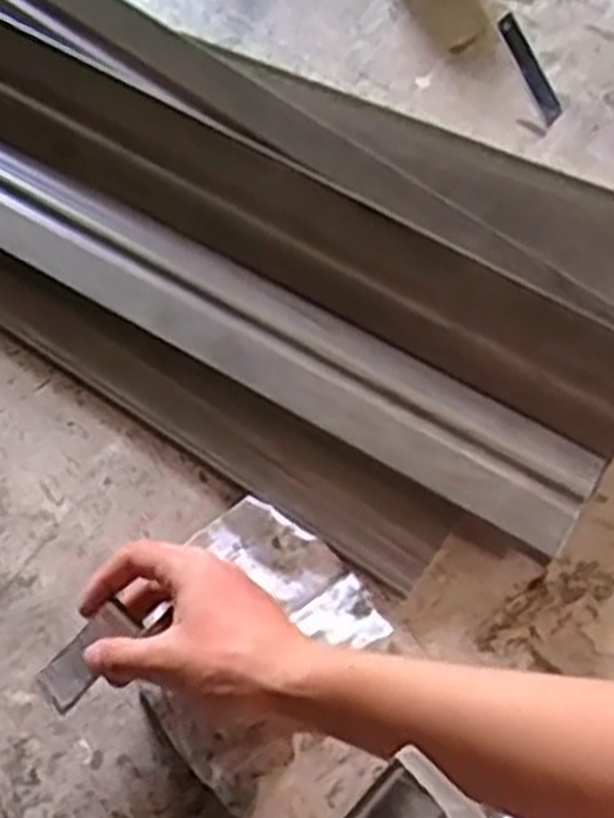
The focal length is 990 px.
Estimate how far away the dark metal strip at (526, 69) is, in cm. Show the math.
Edge pixels: (503, 15), (556, 120)
Actual size: about 8.7 cm
Apparent size = sqrt((556 - 503)^2 + (120 - 15)^2) = 118 px
Depth = focal length * actual size / apparent size = 990 * 8.7 / 118 = 73.0 cm
